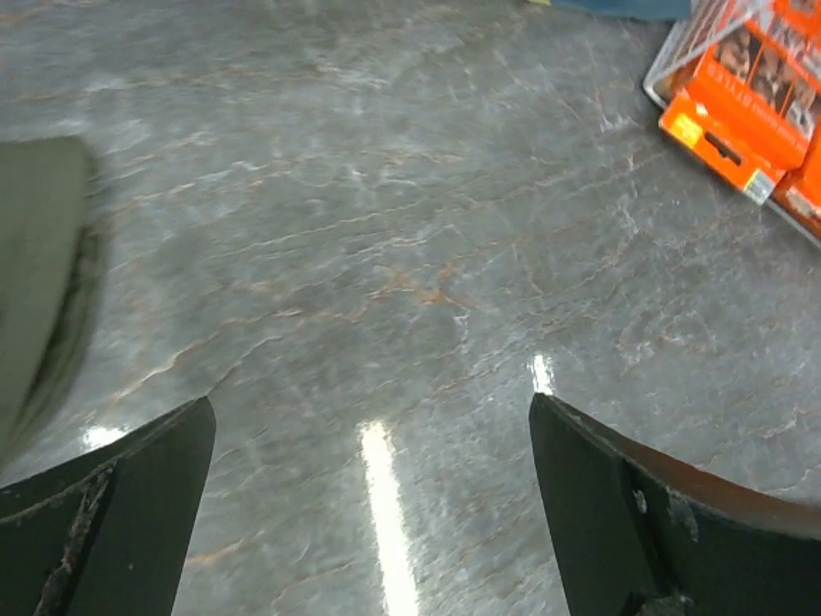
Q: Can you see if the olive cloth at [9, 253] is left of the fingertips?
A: Yep
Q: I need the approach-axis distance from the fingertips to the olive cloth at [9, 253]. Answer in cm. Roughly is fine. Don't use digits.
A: Nine centimetres
